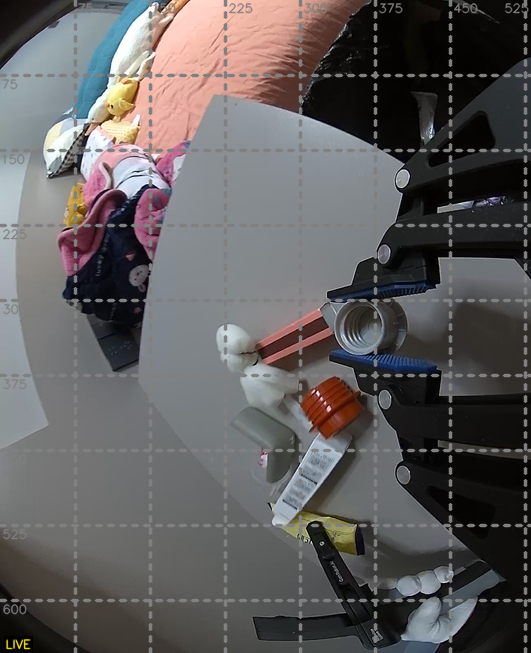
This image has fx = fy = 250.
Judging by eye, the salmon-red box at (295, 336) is 16.8 cm from the camera.
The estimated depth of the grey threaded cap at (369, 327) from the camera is 10.9 cm.
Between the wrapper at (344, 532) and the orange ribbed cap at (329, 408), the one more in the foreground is the orange ribbed cap.
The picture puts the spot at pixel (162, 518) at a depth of 28.4 cm.
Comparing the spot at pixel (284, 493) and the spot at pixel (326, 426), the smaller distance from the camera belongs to the spot at pixel (326, 426).
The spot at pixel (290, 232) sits 16.8 cm from the camera.
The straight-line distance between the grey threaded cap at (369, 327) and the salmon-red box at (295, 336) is 6.7 cm.
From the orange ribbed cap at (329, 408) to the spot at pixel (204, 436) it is 26.4 cm.
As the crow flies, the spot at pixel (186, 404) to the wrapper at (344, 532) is 27.3 cm.
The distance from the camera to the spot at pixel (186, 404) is 34.1 cm.
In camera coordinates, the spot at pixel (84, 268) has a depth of 35.4 cm.
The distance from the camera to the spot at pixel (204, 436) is 34.0 cm.
